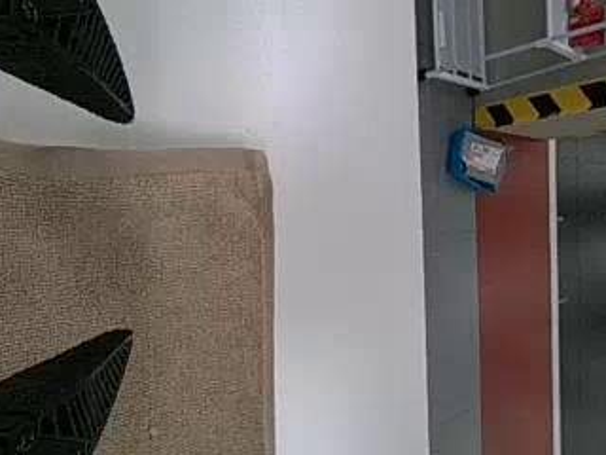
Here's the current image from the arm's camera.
Q1. Compute the depth of pixel <46, 116> in camera coordinates. Report lengths in inches. A rough figure will do.
A1. 8 inches

Q2. Pixel <277, 179> nearer to the lens than pixel <561, 198>? Answer yes or no.
A2. Yes

Q3. Measured from the camera, is pixel <313, 76> farther than pixel <184, 107>? Answer yes or no.
A3. Yes

Q4. How far back from the lens is pixel <347, 124>? Report lengths in inches. A rough figure will do.
A4. 13 inches

Q5. how about pixel <320, 294>, is it farther than 30 inches from the camera
Answer yes or no.
A5. No

Q6. Estimate the true distance between pixel <184, 107> and pixel <46, 116>. Report lengths in inches. A rough figure will do.
A6. 3 inches

